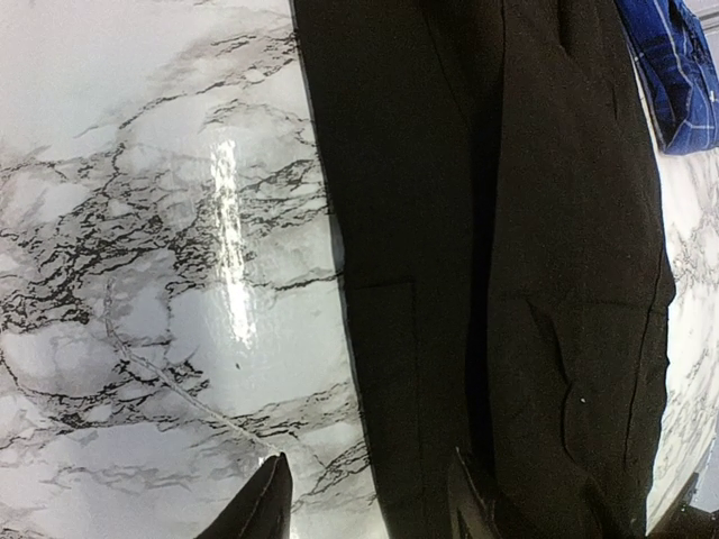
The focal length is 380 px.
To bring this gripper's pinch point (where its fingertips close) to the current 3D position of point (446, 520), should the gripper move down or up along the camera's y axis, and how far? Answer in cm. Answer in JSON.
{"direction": "down", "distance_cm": 5.5}

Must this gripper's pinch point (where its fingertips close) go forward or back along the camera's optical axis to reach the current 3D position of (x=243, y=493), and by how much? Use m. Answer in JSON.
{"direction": "back", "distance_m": 0.022}

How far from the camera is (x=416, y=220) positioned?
12.9cm

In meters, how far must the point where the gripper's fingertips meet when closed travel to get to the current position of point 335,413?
0.035

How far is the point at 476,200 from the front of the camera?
5.62 inches

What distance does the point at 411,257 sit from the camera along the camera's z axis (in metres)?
0.129

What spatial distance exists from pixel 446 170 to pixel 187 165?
0.090 metres

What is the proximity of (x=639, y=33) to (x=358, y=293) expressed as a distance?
32.2 cm

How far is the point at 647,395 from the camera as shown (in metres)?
0.229

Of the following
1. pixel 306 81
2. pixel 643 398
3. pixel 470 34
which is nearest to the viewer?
pixel 306 81

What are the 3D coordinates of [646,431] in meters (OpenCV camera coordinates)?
(0.229, 0.126, 0.234)

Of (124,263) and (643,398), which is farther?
(643,398)

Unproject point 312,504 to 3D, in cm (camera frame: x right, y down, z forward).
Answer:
(-2.0, 8.4, 12.2)

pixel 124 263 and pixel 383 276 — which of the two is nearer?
pixel 124 263

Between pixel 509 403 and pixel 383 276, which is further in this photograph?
pixel 509 403

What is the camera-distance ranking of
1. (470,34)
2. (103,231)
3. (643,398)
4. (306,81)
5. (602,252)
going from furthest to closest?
(643,398), (602,252), (470,34), (306,81), (103,231)

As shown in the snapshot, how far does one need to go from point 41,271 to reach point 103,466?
0.064 m

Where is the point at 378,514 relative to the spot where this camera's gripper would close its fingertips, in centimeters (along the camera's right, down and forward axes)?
(0.4, 4.4, 4.1)

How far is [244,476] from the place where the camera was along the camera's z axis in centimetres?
11.1

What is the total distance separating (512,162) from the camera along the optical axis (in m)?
0.153

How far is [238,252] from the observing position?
0.361 ft

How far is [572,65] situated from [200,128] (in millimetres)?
212

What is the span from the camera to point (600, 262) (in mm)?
188

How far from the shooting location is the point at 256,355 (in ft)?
0.370

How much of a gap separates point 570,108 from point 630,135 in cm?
8.7

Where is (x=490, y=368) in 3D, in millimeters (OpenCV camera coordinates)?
(51, 38, 148)

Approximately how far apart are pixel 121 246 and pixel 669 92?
0.373 meters
